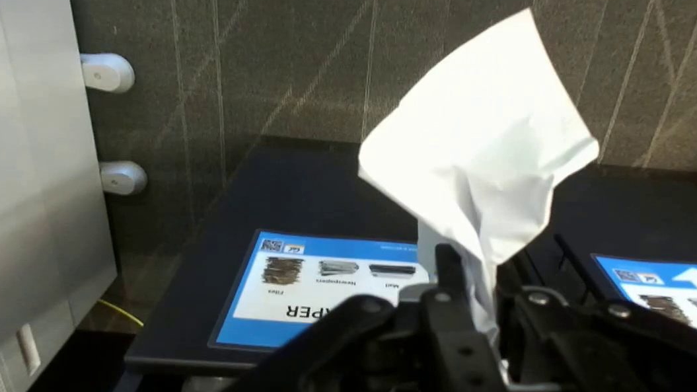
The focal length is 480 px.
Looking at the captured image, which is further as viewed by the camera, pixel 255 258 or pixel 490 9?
pixel 490 9

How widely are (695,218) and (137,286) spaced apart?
1.25 m

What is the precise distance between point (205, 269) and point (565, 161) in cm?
51.4

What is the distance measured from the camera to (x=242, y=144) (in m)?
1.07

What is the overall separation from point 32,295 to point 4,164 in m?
0.25

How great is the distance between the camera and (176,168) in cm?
111.4

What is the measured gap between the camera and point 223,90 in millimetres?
1022

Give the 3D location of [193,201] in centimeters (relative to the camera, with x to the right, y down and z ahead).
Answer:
(-35.9, 1.5, 114.9)

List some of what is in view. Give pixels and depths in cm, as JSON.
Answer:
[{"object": "crumpled white paper tissue", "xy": [481, 133], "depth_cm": 14.6}]

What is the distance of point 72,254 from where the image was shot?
3.384 feet

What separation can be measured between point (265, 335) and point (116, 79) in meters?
0.73

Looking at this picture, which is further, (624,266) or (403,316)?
(624,266)

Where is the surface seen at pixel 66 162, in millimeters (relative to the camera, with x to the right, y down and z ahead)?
(-548, -64, 981)

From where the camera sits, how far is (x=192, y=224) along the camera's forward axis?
1176 mm

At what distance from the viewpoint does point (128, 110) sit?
105.9 cm

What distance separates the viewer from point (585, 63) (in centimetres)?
93.8

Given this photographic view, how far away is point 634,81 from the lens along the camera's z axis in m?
0.95
